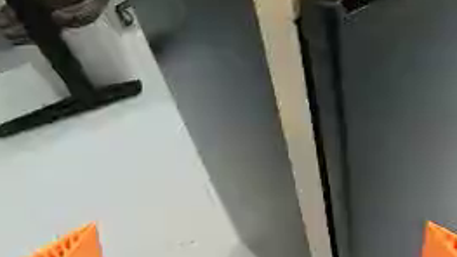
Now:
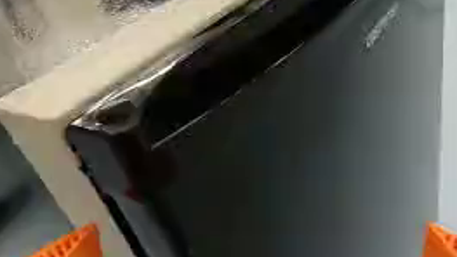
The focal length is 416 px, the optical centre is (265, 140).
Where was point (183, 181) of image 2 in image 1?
[353, 39]
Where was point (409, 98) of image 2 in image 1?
out of view
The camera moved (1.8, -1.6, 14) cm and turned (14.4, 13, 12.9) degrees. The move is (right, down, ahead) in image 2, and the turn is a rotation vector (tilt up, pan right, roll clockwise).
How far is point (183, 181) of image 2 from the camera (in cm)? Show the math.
Match in image 1: (353, 39)
Lens distortion: small
With the camera's turn undone = (353, 39) rotated by (-14.4, -13, -12.9) degrees = (244, 140)
Shift in x = 244 - 183 = 61 px
Pixels from centre = 244 - 265 = -21 px
Depth = (focal length × move right - pixels from centre × move ahead) / shift = (416 × 1.8 - (-21) × 14) / 61 = (748.8 - (-294)) / 61 = 1042.8 / 61 = 17.1 cm
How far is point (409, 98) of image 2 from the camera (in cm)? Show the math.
Match in image 1: out of view, so can't triangulate
Depth by eye ≈ 42.9 cm
